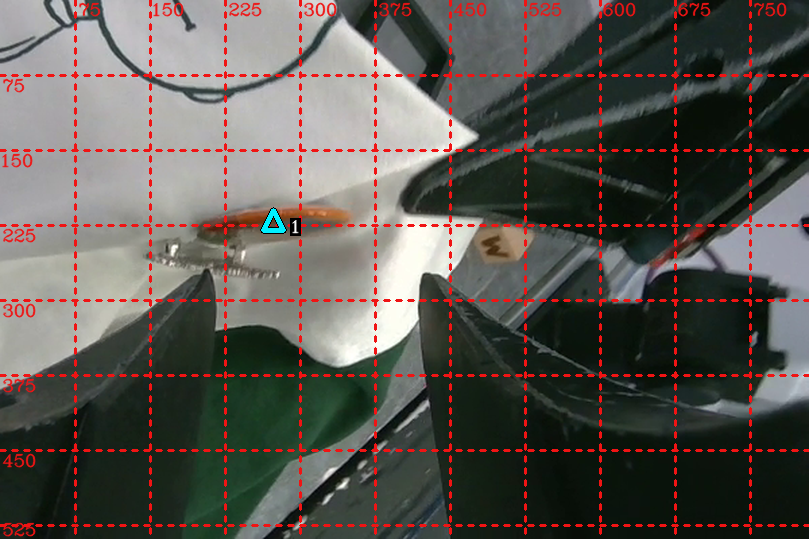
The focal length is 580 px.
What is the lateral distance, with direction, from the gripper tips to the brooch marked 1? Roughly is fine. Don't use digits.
Left twelve millimetres
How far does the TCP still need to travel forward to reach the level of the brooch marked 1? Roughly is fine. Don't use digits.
Twenty-two millimetres
